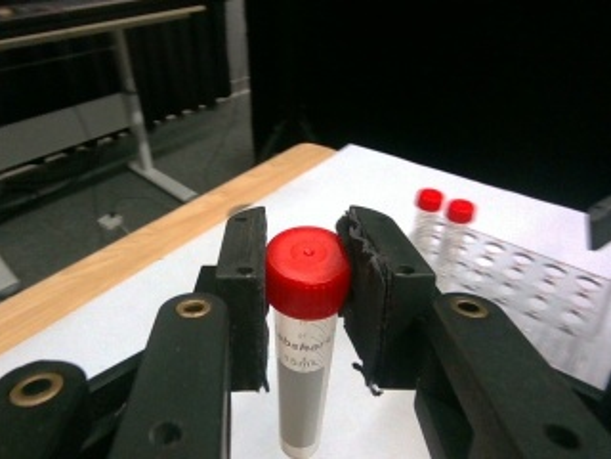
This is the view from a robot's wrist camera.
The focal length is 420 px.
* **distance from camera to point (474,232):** 40.2 cm.
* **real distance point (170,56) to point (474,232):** 228.6 cm.
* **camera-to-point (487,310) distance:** 7.0 cm.
